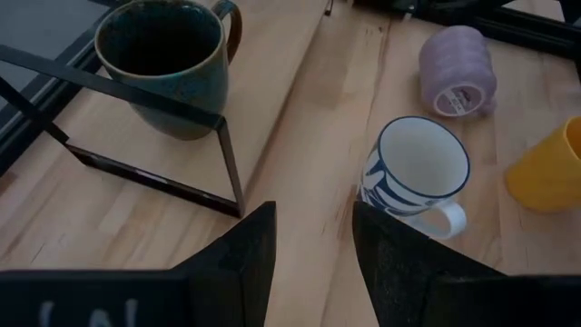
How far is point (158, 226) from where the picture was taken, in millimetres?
319 millimetres
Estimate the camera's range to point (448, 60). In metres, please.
0.377 metres
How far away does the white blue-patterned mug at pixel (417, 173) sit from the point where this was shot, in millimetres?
255 millimetres
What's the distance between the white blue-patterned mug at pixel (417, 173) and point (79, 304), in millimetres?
259 millimetres
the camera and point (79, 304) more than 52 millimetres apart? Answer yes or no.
no
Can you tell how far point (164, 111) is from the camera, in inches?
6.8 inches
